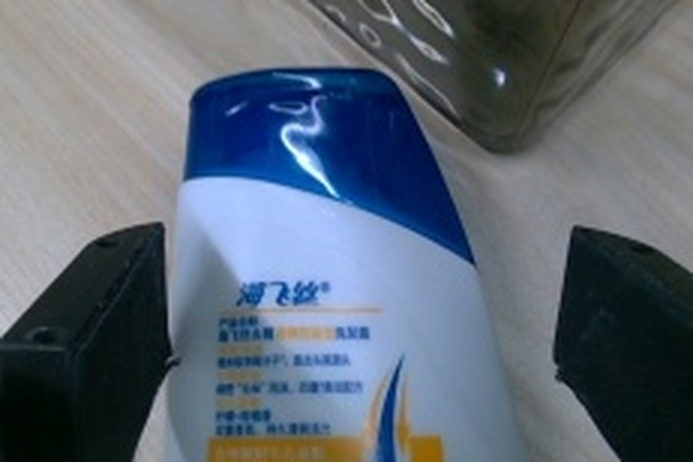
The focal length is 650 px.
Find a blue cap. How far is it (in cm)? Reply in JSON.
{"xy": [310, 130], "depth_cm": 11.1}
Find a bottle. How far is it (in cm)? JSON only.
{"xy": [346, 460], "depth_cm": 9.4}
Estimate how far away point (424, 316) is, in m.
0.103
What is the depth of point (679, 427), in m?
0.070
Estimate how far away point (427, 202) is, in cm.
11.2
